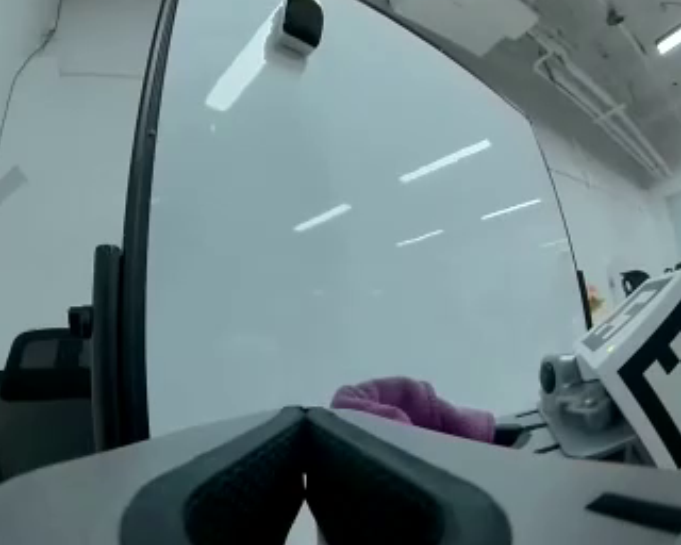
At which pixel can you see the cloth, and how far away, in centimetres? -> 413,401, 17.3 cm
